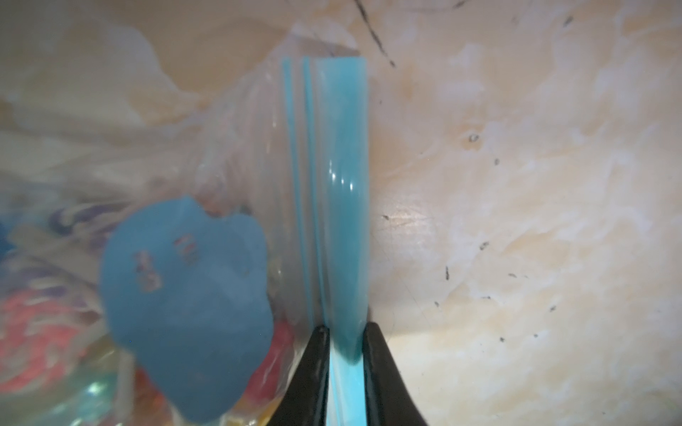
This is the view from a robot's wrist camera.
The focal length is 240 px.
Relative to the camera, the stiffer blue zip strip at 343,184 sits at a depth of 73 millimeters.
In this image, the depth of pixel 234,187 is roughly 70 millimeters.
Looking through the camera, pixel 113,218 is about 69 millimeters away.
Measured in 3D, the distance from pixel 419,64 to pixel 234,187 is 62 millimeters.
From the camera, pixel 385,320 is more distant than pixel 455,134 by 25 millimeters.
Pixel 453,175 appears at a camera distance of 79 millimeters.
